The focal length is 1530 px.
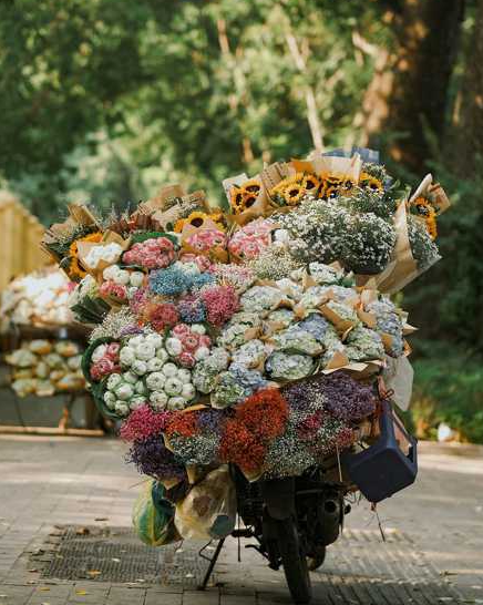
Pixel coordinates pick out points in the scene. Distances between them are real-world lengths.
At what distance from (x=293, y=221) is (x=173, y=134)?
31700mm

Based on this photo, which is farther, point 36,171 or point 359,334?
point 36,171

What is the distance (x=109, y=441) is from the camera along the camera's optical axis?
1650 centimetres

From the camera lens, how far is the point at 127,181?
230 ft

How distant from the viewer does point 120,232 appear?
8.04 metres

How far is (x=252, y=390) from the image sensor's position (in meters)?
6.94

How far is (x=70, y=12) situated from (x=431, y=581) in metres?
27.5

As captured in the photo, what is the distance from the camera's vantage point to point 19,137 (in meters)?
38.3

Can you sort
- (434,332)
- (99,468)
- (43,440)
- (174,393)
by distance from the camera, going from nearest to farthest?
(174,393) < (99,468) < (43,440) < (434,332)

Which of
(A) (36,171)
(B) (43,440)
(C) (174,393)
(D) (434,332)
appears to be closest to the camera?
(C) (174,393)

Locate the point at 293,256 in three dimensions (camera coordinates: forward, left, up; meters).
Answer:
(7.69, -0.26, 0.23)

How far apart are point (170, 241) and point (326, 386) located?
118 cm

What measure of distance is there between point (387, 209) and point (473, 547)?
2.98 meters

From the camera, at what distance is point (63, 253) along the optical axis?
27.8 ft

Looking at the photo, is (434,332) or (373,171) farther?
(434,332)

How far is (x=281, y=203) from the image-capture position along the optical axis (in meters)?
8.05

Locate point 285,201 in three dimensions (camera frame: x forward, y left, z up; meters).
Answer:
(8.03, -0.23, 0.53)

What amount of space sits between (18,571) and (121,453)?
22.5ft

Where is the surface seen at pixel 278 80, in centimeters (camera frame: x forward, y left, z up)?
(3458, -84, 504)

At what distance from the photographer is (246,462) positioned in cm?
693

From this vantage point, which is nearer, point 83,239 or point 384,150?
point 83,239

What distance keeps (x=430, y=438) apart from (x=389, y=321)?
10149 mm

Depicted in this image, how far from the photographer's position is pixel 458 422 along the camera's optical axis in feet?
56.8
